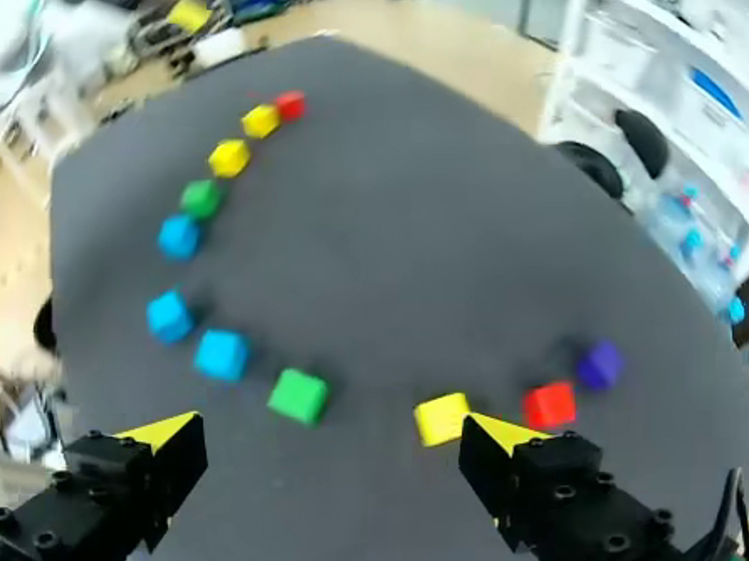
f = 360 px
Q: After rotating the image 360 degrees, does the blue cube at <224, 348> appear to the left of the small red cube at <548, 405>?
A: Yes
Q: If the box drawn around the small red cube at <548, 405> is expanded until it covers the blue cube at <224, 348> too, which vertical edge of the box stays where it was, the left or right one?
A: Right
